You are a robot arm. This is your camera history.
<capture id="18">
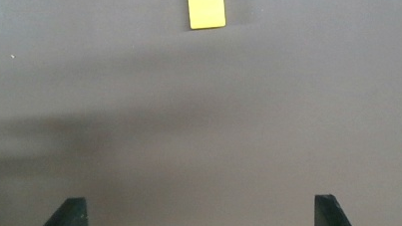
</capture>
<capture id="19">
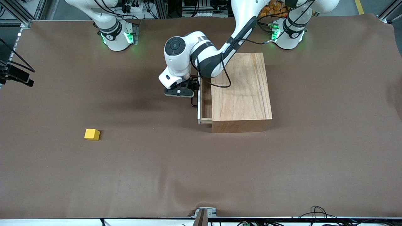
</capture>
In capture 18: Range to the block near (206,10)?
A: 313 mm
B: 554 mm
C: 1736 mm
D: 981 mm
B
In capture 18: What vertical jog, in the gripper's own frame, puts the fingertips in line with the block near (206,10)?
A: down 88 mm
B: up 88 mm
B
